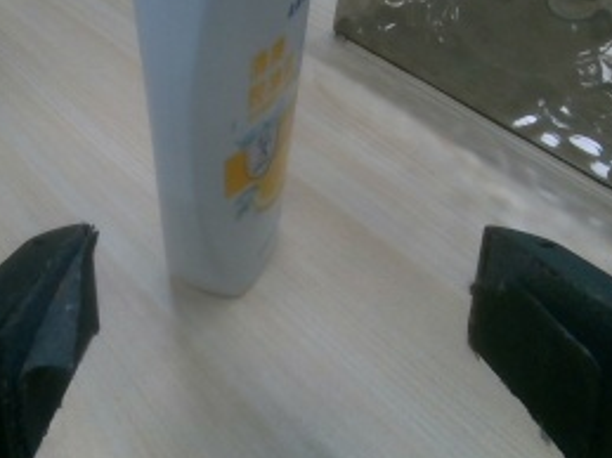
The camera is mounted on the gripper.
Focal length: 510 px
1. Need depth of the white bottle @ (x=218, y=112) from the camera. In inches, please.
It's about 4.2 in away.
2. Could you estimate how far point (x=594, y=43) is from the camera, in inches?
The camera is 8.0 in from point (x=594, y=43).
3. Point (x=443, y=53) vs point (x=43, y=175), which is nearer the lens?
Point (x=43, y=175) is closer to the camera.
